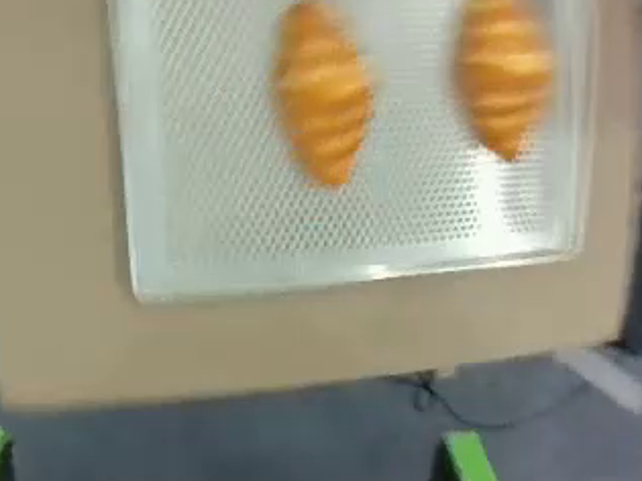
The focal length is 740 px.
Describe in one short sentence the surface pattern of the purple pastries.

The pastries are golden-orange rather than purple, and they have a ridged, striped surface.

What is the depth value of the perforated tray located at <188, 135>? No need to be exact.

0.54 meters

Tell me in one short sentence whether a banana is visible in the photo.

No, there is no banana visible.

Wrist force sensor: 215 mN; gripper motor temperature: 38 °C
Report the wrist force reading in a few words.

215 mN

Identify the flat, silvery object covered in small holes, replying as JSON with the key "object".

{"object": "perforated tray"}

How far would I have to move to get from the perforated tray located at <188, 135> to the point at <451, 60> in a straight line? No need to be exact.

0.23 meters

